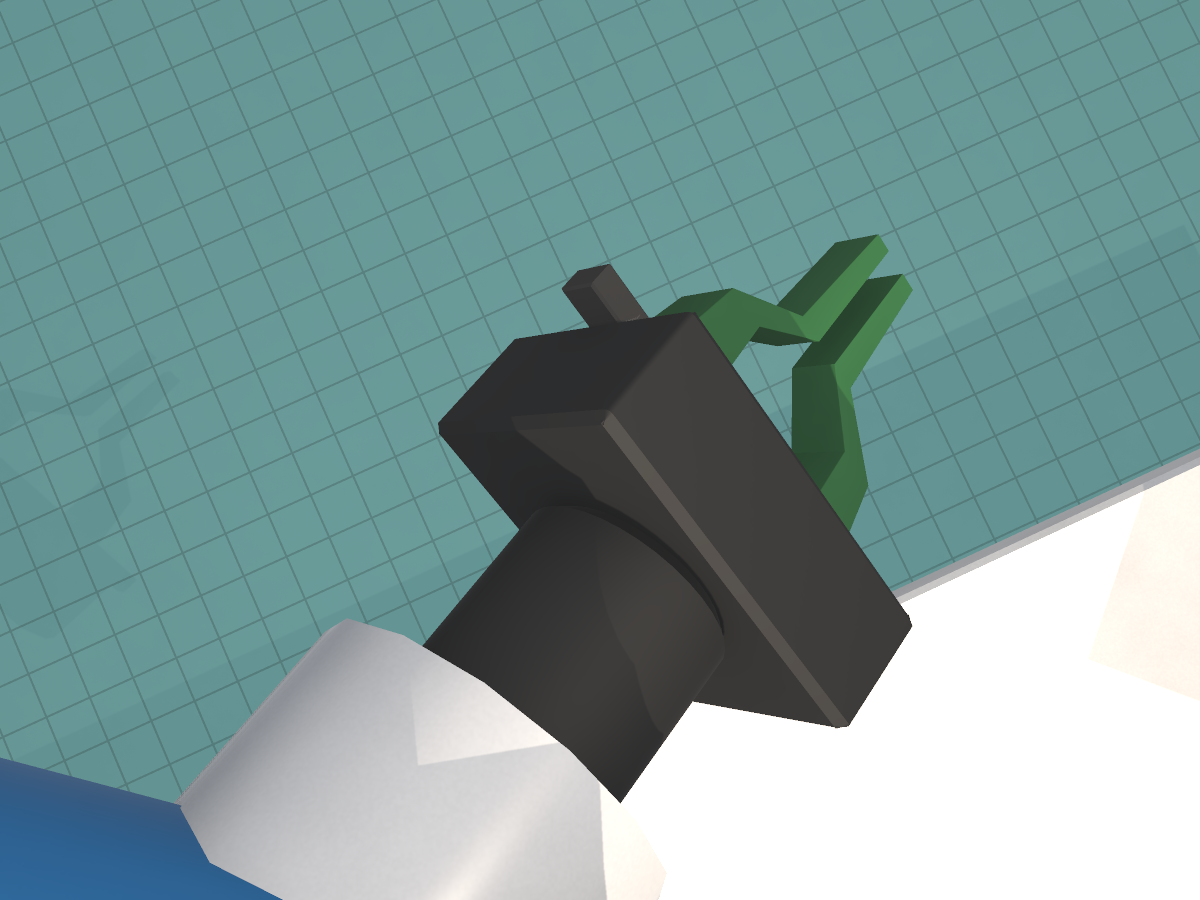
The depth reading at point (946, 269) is 113.9 centimeters.
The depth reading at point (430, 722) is 20.3 centimeters.
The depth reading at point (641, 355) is 22.8 centimeters.
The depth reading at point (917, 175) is 114.6 centimeters.
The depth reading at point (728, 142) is 114.9 centimeters.
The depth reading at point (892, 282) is 29.0 centimeters.
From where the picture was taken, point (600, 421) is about 22.1 centimeters away.
